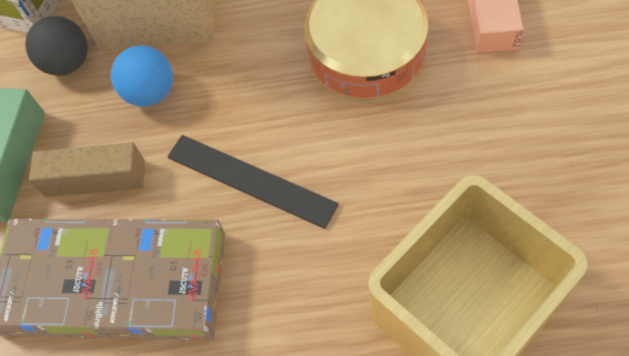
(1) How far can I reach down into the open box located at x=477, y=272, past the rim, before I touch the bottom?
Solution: 4.8 cm.
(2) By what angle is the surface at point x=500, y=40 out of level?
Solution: 90°.
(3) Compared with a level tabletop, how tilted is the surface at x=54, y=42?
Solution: 37°.
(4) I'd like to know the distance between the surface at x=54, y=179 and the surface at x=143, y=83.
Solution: 8.6 cm.
